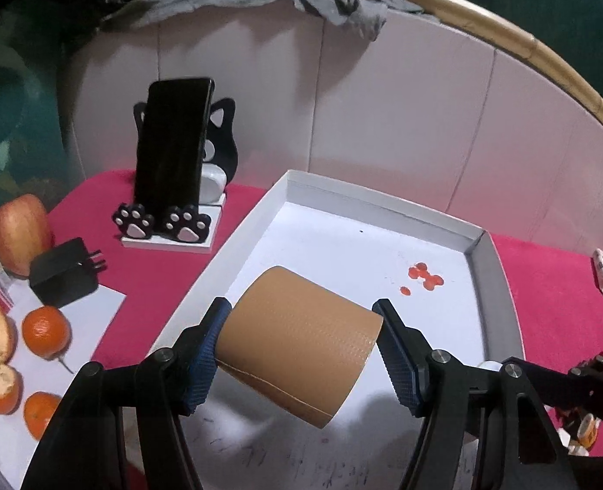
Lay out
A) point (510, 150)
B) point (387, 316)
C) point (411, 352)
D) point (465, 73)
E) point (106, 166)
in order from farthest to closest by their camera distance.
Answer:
point (106, 166) > point (510, 150) > point (465, 73) > point (387, 316) > point (411, 352)

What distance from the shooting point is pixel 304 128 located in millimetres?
279

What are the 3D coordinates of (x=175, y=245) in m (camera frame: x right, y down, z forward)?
(-0.119, 0.001, 0.232)

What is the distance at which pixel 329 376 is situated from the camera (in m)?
0.075

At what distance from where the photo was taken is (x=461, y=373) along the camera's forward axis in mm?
63

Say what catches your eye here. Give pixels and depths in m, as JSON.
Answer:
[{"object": "tan tape roll", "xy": [299, 346], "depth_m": 0.079}]

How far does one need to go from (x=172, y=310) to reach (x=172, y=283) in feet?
0.091

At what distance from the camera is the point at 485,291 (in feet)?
0.746

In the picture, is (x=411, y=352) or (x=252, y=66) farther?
(x=252, y=66)

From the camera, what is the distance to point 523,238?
323mm

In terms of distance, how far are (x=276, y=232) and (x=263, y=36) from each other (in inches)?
8.37

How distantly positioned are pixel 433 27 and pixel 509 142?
0.559ft

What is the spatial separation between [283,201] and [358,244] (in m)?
0.098

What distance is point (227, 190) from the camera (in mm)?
320

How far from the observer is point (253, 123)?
0.915 ft

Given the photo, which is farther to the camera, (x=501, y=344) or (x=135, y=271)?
(x=135, y=271)

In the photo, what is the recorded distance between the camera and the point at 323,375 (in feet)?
0.247

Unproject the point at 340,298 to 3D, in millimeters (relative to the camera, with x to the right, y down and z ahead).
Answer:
(15, 20, 97)
